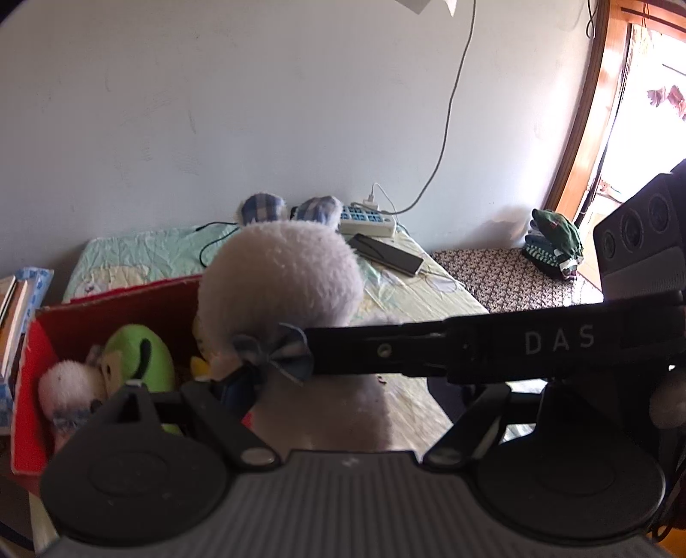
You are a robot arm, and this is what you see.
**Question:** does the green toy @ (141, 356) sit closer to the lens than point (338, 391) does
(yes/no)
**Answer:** No

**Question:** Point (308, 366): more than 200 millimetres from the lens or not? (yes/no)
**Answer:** No

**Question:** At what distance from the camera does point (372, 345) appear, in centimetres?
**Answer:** 10.4 centimetres

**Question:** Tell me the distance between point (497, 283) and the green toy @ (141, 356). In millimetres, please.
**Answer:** 960 millimetres

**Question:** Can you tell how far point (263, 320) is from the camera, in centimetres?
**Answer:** 11.8 centimetres

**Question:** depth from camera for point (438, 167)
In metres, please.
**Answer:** 0.872 metres

